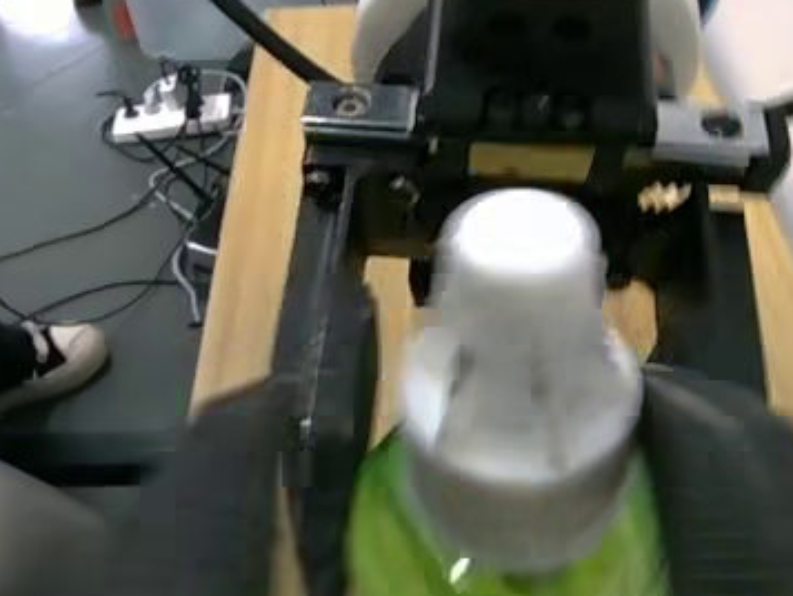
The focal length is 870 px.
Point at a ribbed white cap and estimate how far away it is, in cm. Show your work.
Pixel: (518, 403)
Opposite edges: (522, 190), (522, 570)
Apparent span = 570 - 190 = 380 px
Physical span: about 4.2 cm
Depth = focal length * physical span / apparent span = 870 * 4.2 / 380 = 9.6 cm
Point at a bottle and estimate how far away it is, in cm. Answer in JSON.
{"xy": [505, 530], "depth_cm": 9.5}
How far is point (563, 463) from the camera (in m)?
0.091
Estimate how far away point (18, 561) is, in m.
0.423
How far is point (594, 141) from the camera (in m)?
0.133
